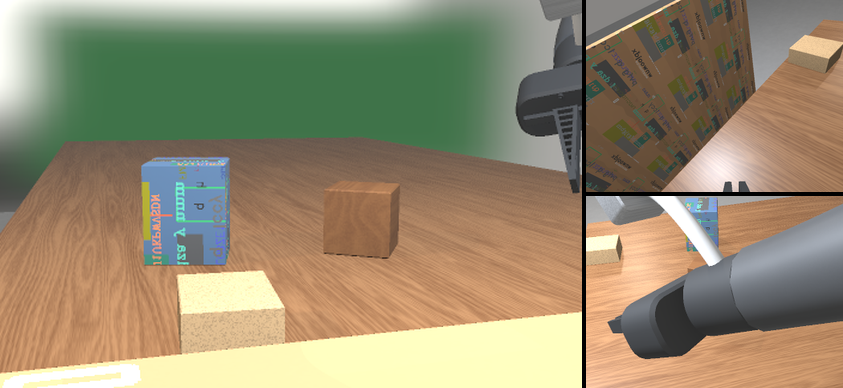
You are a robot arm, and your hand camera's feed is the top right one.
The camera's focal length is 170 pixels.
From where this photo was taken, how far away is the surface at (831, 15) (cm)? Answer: approx. 187.1 cm
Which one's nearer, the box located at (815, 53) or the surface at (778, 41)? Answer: the box located at (815, 53)
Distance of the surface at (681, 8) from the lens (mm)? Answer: approx. 442 mm
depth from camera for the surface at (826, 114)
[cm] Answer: approx. 25.2 cm
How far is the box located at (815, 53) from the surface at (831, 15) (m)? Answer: approx. 2.070 m
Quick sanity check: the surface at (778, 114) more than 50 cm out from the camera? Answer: no
